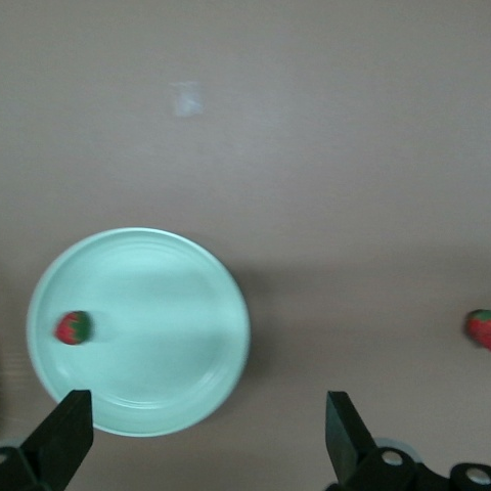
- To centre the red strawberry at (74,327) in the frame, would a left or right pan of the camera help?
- left
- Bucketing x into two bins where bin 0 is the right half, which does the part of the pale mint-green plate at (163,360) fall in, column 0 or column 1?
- column 1
